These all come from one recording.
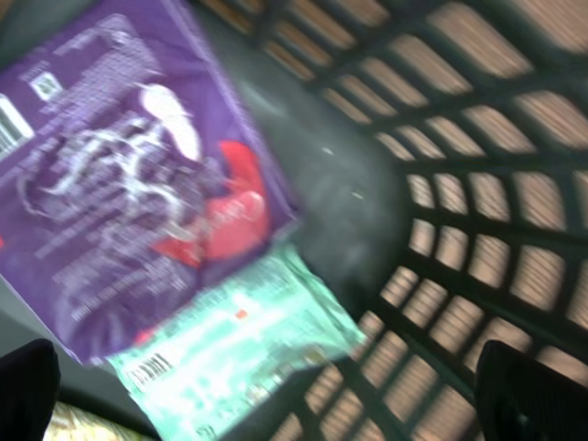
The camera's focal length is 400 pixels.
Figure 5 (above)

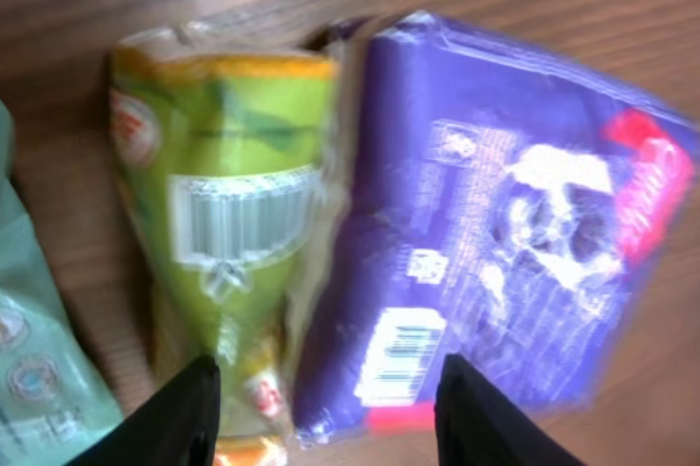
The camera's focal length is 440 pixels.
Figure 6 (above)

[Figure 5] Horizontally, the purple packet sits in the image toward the left.
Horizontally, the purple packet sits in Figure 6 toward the right.
